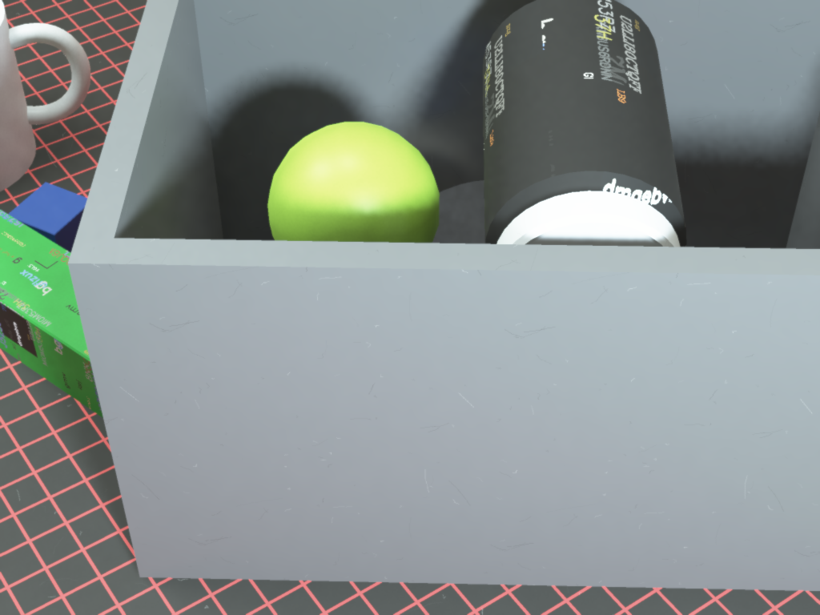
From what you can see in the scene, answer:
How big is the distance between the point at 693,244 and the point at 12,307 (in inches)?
12.68

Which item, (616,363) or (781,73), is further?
(781,73)

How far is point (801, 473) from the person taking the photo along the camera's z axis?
1.660 ft

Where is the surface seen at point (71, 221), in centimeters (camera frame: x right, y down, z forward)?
(-16.4, -4.2, 67.6)

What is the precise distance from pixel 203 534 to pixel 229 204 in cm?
18.8

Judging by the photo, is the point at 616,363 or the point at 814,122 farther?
the point at 814,122

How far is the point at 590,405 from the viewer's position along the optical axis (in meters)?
0.484

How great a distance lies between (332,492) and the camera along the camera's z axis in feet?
1.706

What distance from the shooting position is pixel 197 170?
0.607 m

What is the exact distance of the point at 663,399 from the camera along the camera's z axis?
18.92 inches

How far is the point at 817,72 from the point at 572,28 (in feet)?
0.476

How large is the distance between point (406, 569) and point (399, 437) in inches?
3.14

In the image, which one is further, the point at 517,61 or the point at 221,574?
the point at 221,574

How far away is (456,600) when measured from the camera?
0.553 meters

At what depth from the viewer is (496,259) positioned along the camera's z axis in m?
0.445

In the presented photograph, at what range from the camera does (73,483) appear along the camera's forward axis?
0.596 meters

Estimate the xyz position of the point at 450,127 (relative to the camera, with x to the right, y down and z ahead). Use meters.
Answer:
(0.018, -0.082, 0.634)
